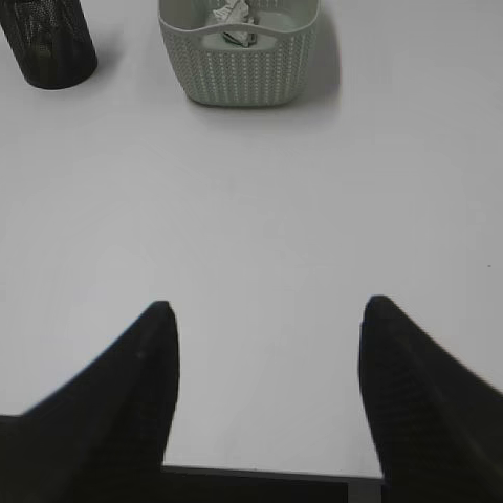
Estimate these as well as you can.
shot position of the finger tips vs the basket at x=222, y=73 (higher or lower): Lower.
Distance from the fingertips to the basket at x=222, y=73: 390 mm.
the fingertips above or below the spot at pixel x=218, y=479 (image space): Above.
